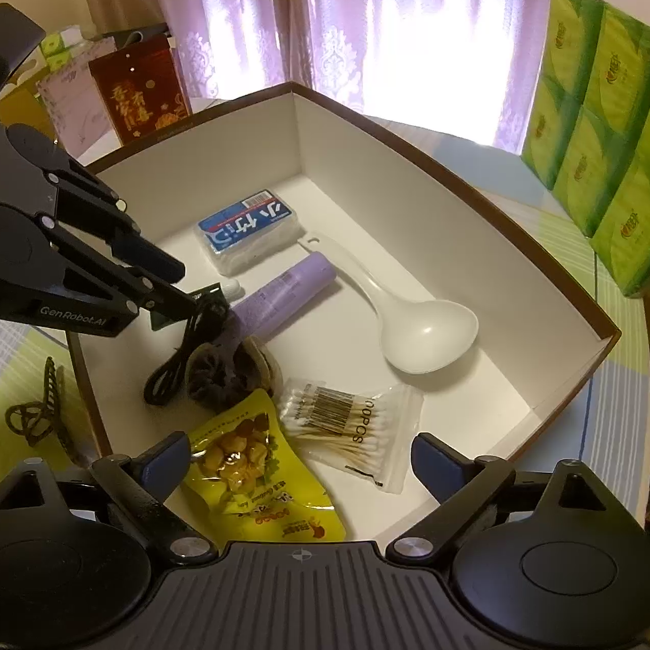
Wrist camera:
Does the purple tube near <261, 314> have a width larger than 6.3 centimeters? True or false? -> False.
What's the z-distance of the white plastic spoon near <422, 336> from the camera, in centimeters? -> 27.0
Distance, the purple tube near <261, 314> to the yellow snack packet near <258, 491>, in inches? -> 5.2
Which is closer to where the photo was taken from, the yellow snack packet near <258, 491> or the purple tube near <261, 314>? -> yellow snack packet
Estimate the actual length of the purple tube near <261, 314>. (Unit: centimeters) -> 10.0
